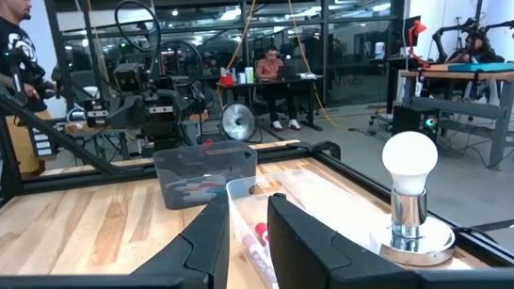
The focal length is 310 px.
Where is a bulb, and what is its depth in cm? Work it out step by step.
Pixel: (410, 150)
Edges: (394, 187), (420, 134)
Size in pixels = √((420 − 394)² + (187 − 134)²) = 59 px
True size ≈ 7.1 cm
Distance = focal length × true size / size in pixels = 310 × 7.1 / 59 = 37.3 cm
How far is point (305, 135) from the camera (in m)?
3.939
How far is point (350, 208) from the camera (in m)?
0.522
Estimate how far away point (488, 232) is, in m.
1.849
